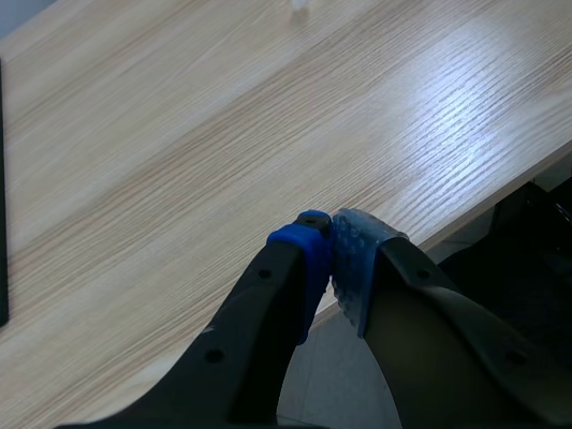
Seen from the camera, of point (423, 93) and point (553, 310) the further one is point (553, 310).
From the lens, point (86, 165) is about 39.7cm away.
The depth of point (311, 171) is 30.1cm.
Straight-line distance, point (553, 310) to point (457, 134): 24.8cm.
